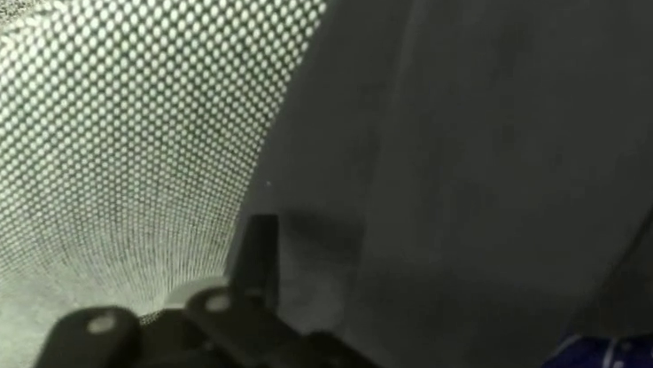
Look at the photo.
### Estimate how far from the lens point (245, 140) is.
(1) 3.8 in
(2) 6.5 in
2

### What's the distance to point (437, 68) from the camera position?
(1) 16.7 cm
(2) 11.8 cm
2

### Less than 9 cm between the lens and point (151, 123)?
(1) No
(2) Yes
1

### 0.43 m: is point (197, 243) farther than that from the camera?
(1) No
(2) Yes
1

